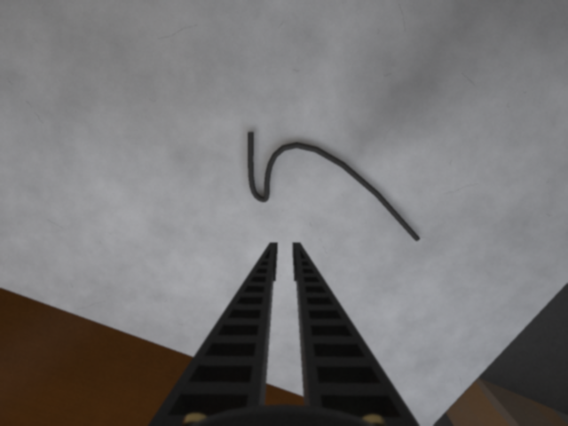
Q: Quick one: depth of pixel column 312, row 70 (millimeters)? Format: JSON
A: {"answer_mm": 198}
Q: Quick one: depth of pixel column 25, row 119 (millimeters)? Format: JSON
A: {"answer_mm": 206}
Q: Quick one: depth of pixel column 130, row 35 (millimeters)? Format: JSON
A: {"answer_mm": 189}
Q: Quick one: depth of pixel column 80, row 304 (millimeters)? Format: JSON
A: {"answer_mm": 260}
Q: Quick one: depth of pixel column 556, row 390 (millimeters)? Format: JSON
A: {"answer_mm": 1325}
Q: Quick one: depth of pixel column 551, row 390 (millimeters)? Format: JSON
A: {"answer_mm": 1325}
